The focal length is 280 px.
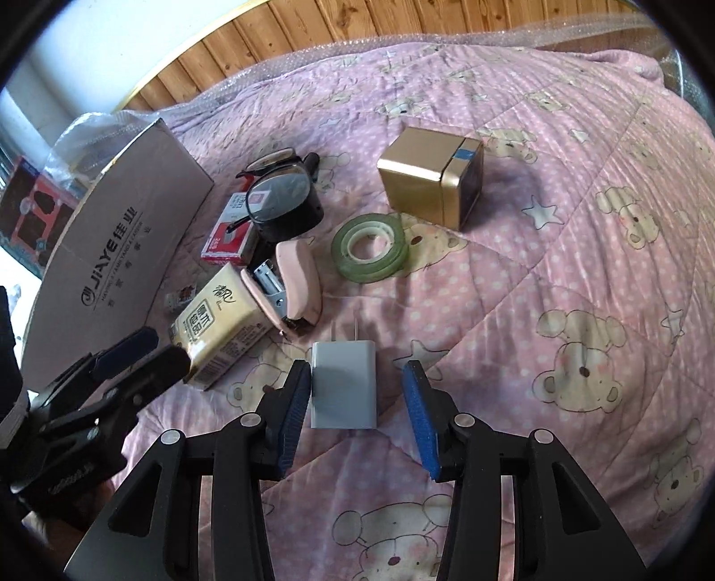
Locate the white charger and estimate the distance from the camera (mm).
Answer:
(344, 386), 124 mm

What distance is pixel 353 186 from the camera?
0.21 meters

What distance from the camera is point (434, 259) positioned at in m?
0.16

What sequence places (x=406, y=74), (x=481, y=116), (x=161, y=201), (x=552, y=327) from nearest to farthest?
(x=552, y=327)
(x=481, y=116)
(x=161, y=201)
(x=406, y=74)

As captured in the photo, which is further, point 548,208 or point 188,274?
point 188,274

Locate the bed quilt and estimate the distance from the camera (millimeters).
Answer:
[559, 267], 128 millimeters

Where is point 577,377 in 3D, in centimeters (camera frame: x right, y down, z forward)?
(11.1, 4.1, 9.9)

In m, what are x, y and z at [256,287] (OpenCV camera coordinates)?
(-0.060, -0.006, 0.162)

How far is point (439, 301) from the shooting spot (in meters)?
0.14

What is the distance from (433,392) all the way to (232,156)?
0.39 metres

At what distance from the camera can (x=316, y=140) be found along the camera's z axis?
0.871 ft

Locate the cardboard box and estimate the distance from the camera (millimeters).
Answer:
(120,250), 195 millimeters

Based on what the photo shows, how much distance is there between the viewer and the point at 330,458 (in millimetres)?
124

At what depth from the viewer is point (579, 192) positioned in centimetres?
14.2

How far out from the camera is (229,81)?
1.491 feet

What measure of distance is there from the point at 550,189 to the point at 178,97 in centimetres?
84.2

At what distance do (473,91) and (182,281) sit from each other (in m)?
0.39

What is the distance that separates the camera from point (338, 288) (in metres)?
0.17

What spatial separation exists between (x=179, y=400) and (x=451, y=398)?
0.627 feet

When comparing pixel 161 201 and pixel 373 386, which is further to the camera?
pixel 161 201
